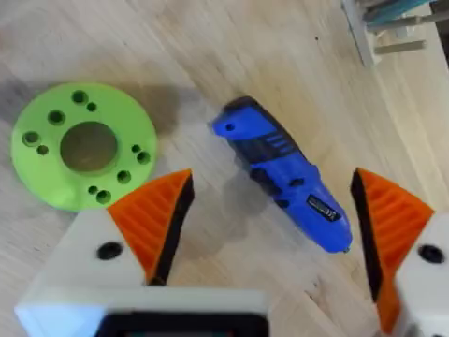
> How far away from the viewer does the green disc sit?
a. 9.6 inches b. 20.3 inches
a
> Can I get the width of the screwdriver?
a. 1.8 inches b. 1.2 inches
a
